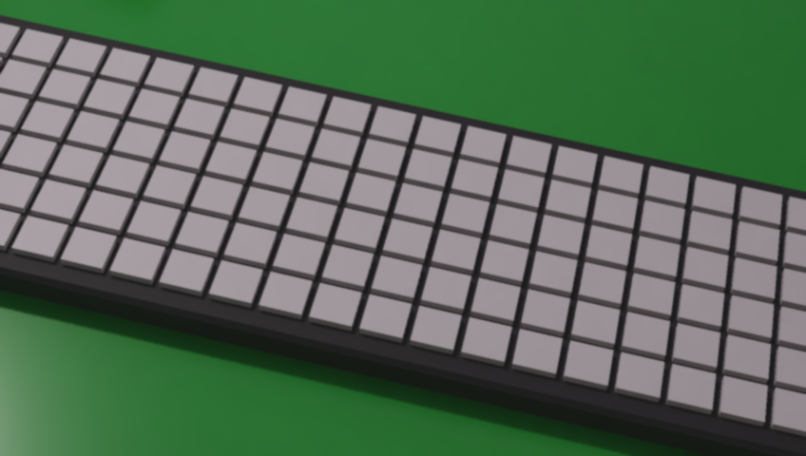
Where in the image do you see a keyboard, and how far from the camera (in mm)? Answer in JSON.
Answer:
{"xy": [404, 243], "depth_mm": 570}

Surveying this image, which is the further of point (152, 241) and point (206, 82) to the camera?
point (206, 82)

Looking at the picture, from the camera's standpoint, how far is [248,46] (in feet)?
2.15

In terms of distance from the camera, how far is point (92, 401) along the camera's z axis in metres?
0.54

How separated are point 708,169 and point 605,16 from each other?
0.10m

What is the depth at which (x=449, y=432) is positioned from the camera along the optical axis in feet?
1.77

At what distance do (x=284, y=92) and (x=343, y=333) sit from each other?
0.12 meters

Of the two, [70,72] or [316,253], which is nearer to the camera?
[316,253]

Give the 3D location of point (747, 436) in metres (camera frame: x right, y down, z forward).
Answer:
(0.123, 0.074, 0.531)

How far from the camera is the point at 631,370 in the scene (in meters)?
0.54

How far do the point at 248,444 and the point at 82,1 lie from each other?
24.1cm

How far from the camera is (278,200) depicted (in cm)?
57.9

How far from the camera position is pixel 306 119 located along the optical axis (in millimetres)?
607

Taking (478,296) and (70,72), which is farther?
(70,72)

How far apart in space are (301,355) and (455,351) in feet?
0.19

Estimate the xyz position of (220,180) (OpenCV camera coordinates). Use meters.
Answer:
(-0.071, -0.019, 0.583)

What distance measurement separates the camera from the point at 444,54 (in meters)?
0.66

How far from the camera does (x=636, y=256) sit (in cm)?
57.7
